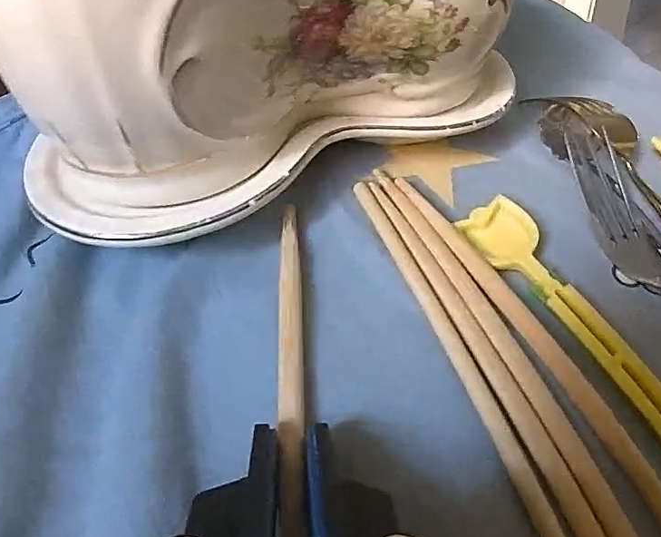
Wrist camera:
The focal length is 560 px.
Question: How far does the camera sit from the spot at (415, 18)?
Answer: Approximately 14.7 centimetres

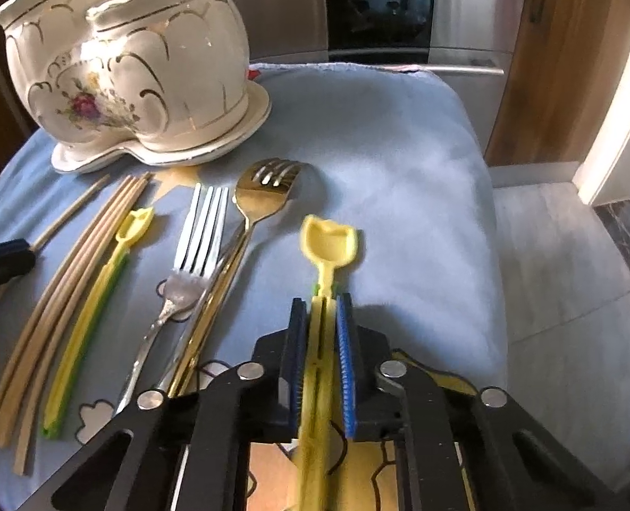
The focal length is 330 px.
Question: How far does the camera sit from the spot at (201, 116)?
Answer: Approximately 15.8 centimetres

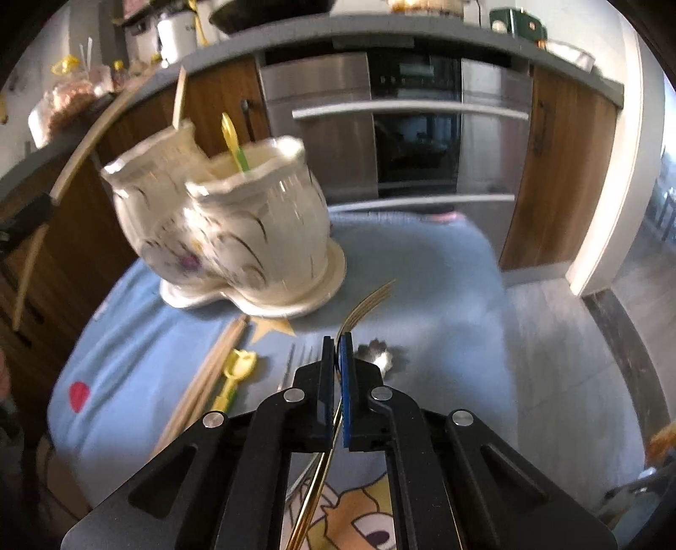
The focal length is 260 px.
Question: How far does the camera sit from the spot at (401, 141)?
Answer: Approximately 46.5 centimetres

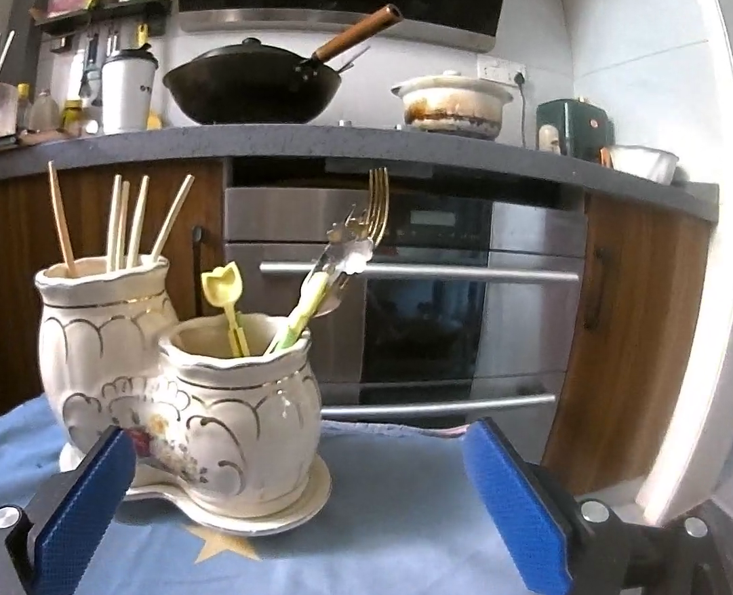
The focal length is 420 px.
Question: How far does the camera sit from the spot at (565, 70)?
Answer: Approximately 114.9 centimetres

